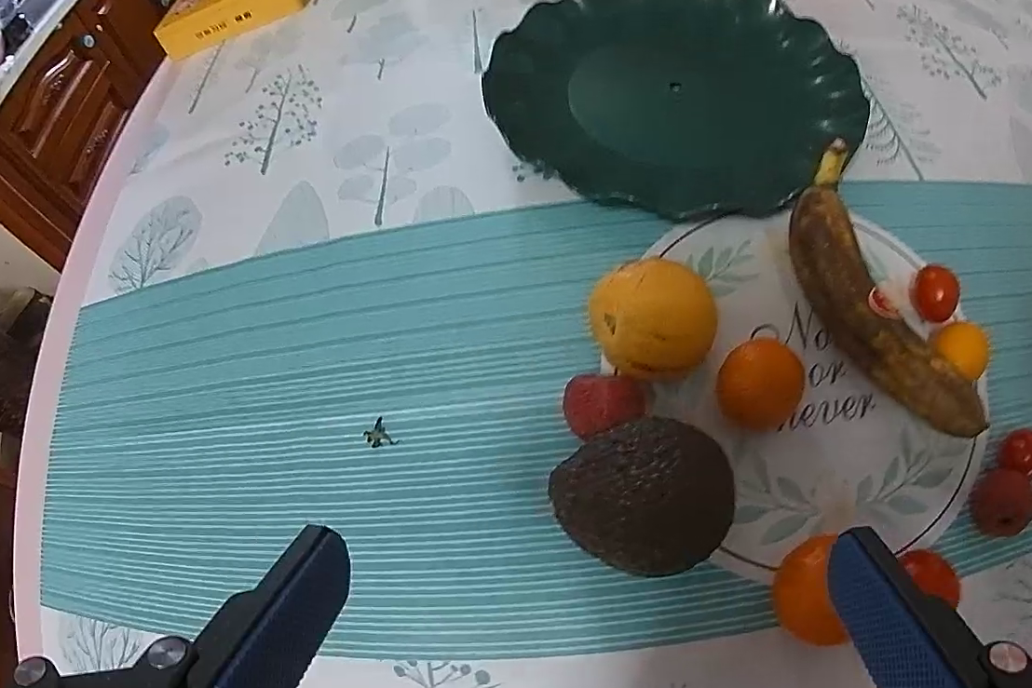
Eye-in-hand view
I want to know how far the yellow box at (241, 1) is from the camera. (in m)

0.406m

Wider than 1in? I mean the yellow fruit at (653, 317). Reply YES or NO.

YES

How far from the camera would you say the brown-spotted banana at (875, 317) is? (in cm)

23.1cm

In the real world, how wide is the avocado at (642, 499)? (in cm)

6.4cm

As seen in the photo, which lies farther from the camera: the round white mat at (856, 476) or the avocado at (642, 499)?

the round white mat

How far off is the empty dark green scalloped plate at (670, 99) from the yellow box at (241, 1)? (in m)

0.446m

